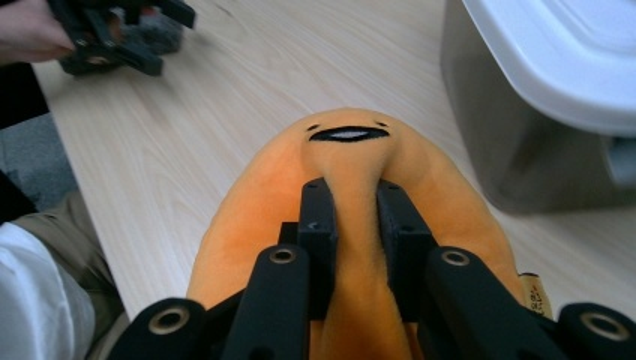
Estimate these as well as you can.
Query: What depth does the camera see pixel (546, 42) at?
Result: 6 inches from the camera.
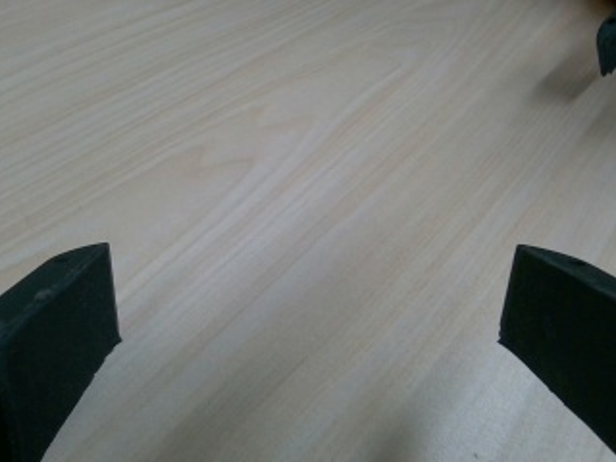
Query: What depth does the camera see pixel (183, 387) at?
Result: 5 inches from the camera.
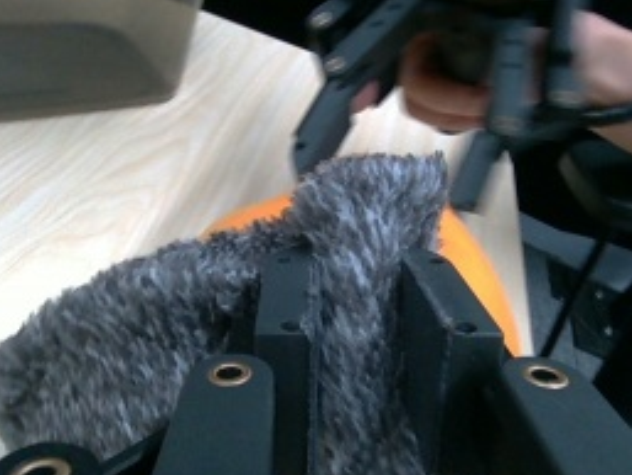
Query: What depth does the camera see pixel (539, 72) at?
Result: 8 inches from the camera.
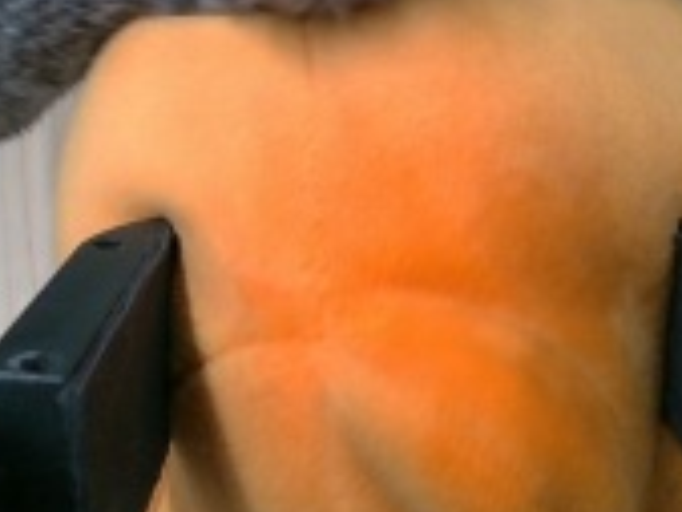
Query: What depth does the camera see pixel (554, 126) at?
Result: 4 inches from the camera.
